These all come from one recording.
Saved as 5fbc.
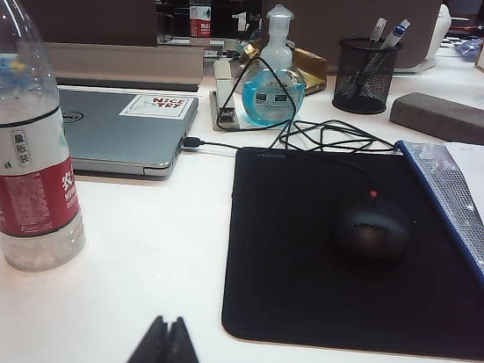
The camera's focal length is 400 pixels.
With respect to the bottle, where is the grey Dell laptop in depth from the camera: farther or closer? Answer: farther
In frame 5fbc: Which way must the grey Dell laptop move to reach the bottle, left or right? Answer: left
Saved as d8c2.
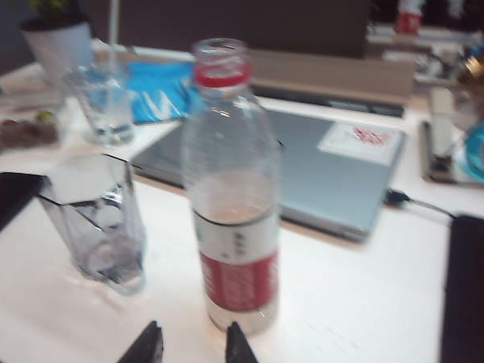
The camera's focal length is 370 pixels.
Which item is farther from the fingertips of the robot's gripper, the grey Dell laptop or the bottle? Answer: the grey Dell laptop
